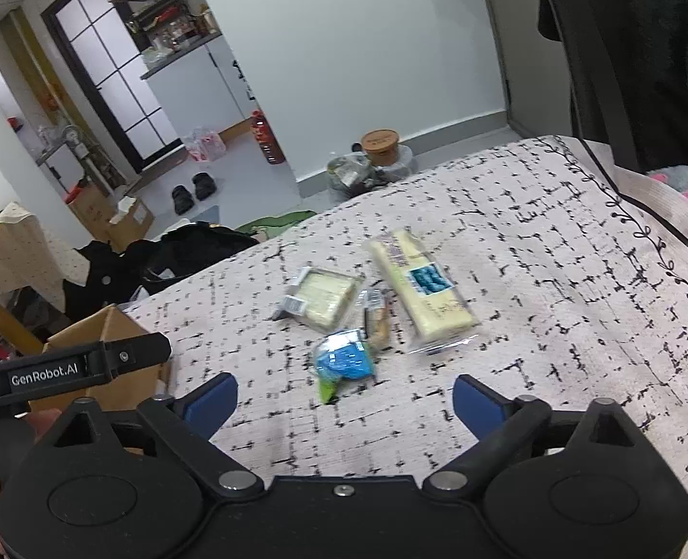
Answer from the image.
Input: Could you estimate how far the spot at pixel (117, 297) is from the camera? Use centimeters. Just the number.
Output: 127.0
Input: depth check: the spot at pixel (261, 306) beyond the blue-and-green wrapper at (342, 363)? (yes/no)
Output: yes
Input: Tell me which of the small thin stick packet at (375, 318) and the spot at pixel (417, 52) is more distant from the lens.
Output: spot at pixel (417, 52)
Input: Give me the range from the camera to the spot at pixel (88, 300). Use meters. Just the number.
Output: 1.193
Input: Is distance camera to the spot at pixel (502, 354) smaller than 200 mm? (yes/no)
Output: no
